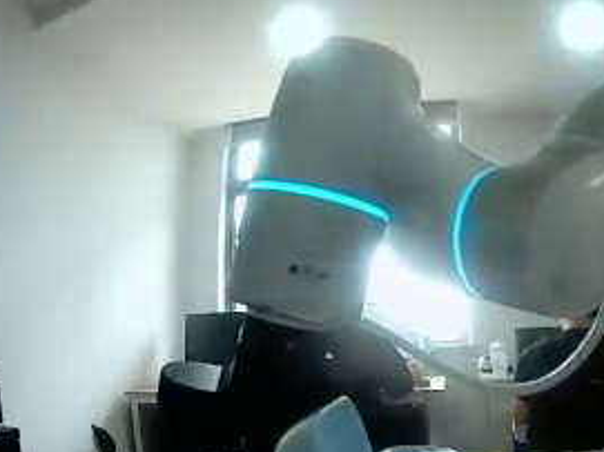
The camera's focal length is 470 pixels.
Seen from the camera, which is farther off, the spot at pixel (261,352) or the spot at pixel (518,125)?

spot at pixel (518,125)

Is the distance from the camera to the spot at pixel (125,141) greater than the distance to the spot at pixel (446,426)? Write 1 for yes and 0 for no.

1

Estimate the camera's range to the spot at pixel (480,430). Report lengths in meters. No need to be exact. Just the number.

2.2

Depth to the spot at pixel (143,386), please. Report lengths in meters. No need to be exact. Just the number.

2.6

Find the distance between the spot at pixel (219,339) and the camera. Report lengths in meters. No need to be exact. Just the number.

2.6

